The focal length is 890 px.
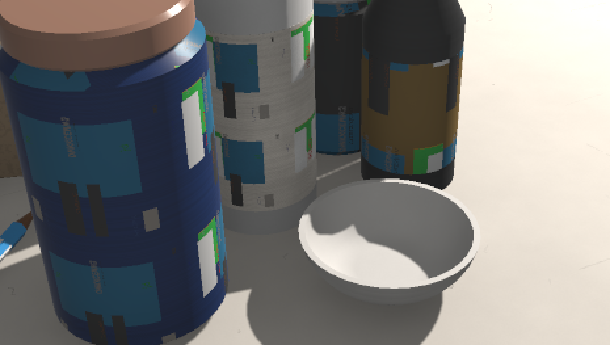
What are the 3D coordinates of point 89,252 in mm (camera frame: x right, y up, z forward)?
(-86, -32, 353)

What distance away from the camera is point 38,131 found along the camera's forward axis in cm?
32.6

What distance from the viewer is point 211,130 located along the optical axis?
363 mm

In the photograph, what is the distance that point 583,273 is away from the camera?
42.6cm

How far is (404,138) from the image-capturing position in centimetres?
46.0

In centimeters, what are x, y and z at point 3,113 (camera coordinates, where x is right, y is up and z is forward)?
(-16.7, 3.3, 48.2)

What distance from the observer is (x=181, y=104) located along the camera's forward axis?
33.3 cm

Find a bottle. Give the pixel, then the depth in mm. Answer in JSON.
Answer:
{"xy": [412, 64], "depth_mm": 436}

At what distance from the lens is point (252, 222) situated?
1.481 ft

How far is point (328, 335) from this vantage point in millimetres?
394

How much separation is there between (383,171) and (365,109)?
0.035 metres

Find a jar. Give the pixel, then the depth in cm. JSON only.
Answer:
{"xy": [117, 147], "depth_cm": 32.6}

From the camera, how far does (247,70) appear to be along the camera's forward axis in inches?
15.87
